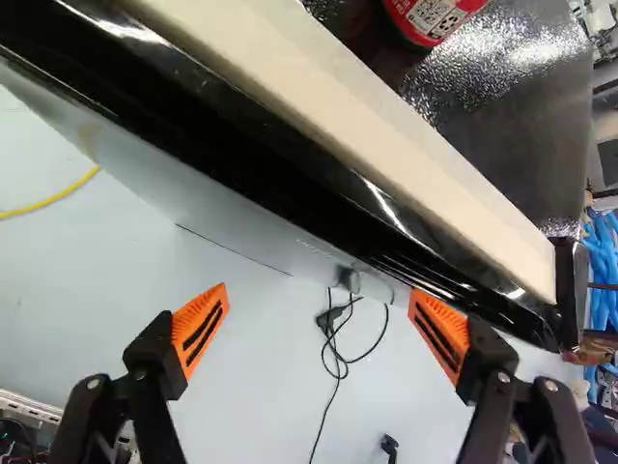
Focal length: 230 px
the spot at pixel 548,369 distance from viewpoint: 180 cm
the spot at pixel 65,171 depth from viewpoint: 65 cm
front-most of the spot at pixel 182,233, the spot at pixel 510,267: The spot at pixel 510,267
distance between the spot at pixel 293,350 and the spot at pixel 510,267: 90 cm
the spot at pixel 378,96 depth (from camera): 13 cm
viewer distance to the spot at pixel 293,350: 93 cm
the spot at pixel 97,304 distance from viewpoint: 67 cm
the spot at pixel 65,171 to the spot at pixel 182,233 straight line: 35 cm
